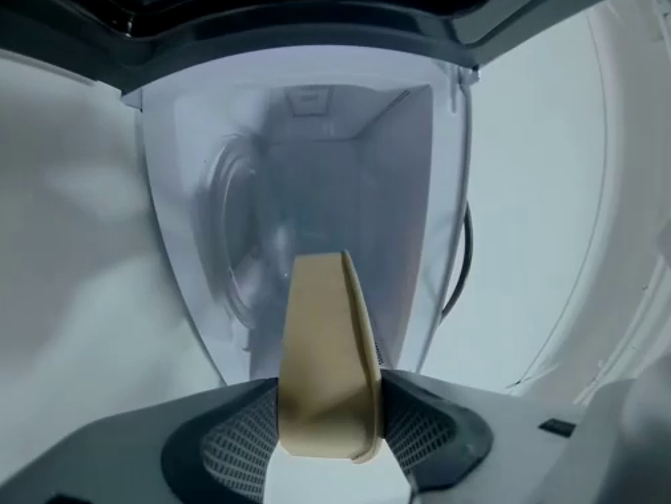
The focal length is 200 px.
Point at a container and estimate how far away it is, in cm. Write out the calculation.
Pixel: (328, 358)
Endpoints: (283, 357), (376, 357)
Span in pixels = 376 - 283 = 93 px
Real span: about 4.8 cm
Distance from the camera = focal length * real span / span in pixels = 200 * 4.8 / 93 = 10.3 cm
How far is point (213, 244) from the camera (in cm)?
17.6
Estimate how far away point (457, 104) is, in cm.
11.0
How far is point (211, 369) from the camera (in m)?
0.24
